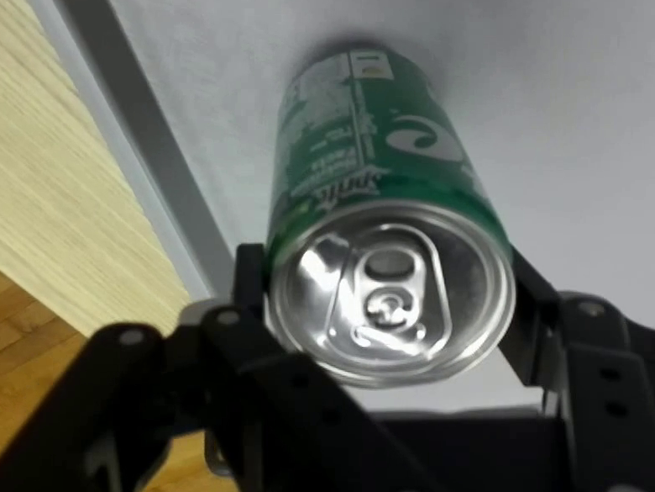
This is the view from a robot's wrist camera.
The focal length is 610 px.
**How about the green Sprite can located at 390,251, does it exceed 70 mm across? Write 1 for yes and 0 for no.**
0

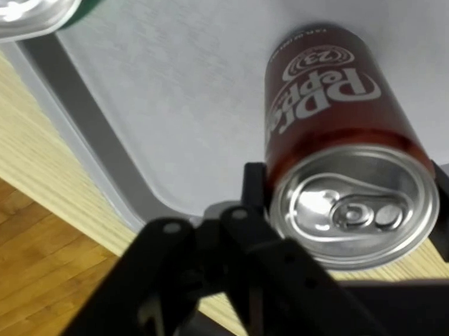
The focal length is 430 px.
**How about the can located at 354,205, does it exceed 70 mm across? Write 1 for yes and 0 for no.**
0

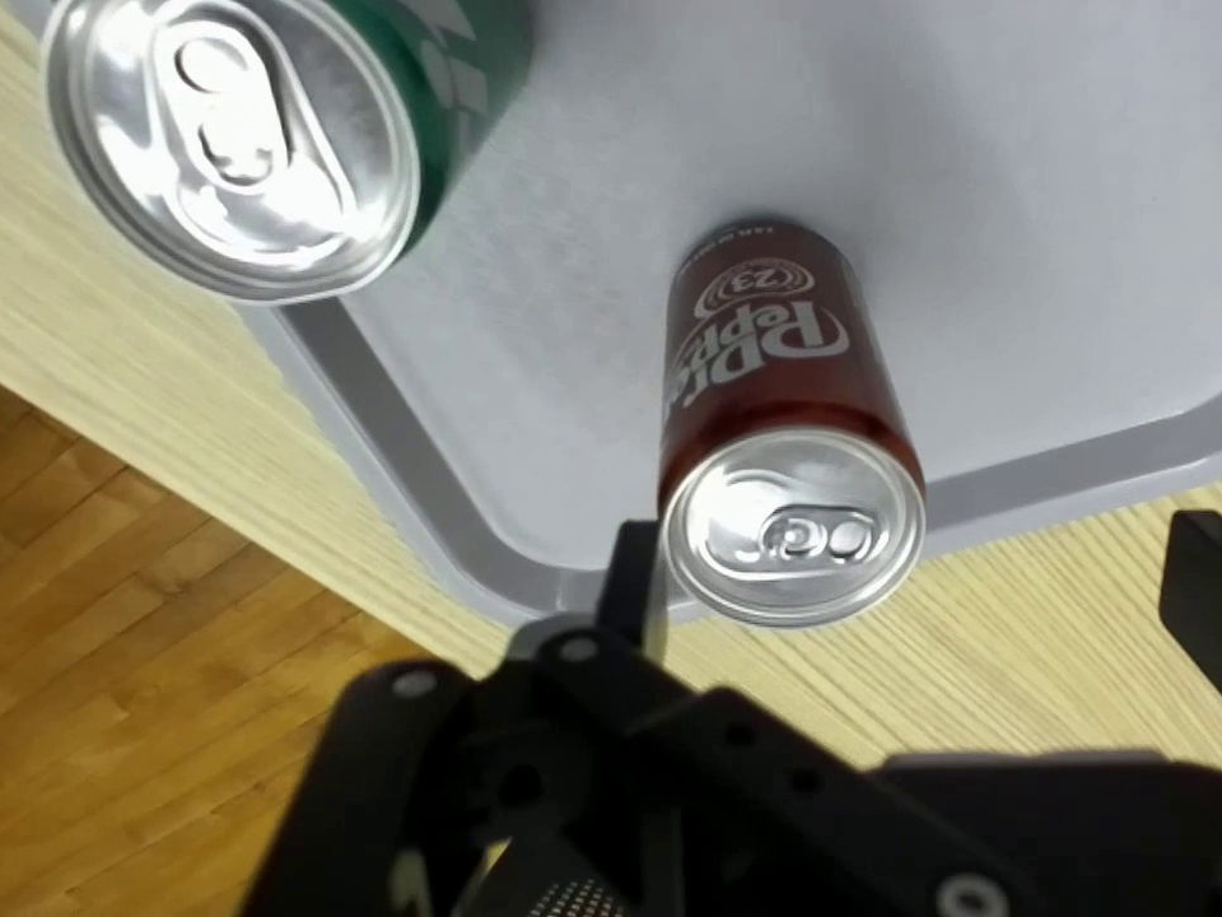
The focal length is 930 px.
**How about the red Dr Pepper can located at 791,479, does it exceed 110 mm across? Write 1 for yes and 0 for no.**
0

